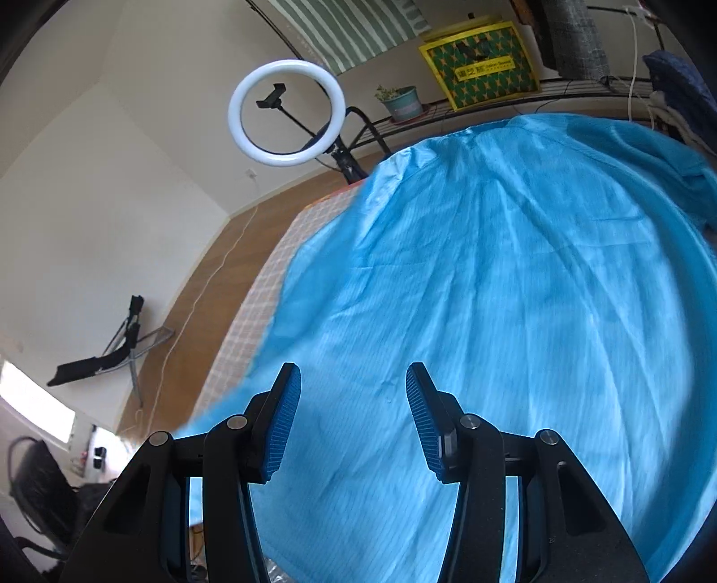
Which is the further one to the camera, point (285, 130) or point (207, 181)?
point (207, 181)

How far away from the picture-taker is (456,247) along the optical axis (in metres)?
0.287

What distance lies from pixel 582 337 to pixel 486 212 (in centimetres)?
18.4

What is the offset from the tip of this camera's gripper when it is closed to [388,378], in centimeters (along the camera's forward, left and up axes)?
(11.5, -3.0, -3.7)

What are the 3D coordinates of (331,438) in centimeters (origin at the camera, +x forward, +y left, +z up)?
(23.8, 2.2, -13.3)

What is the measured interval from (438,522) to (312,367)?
216mm

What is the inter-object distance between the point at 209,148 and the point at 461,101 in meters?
2.003

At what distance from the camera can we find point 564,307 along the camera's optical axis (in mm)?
180

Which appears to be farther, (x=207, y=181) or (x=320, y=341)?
(x=207, y=181)

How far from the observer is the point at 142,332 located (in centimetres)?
185.7

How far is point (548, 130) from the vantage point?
0.287 m

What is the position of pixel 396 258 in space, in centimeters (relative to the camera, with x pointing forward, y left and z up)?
(33.4, -5.2, 5.0)

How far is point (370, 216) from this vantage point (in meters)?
0.402

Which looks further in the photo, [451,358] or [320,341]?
[320,341]

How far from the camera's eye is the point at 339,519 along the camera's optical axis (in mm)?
179

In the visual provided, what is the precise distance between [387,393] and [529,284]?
16.3cm

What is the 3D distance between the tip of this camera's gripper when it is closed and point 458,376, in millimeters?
117

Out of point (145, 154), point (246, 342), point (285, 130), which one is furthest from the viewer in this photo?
point (145, 154)

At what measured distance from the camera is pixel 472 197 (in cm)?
31.4

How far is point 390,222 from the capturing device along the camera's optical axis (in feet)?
1.254

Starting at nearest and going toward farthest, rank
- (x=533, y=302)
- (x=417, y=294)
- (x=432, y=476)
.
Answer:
1. (x=432, y=476)
2. (x=533, y=302)
3. (x=417, y=294)

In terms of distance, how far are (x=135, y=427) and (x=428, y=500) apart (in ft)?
6.628

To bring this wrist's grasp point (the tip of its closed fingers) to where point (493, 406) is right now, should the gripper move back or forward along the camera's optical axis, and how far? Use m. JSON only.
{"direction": "forward", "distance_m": 0.046}

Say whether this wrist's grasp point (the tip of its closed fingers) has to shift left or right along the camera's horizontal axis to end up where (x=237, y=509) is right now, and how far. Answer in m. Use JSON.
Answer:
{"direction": "left", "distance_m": 0.026}

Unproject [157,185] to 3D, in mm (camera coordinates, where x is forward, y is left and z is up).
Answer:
(1933, 1846, 1058)

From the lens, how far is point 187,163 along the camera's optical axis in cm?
202.6

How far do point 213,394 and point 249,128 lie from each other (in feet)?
5.938
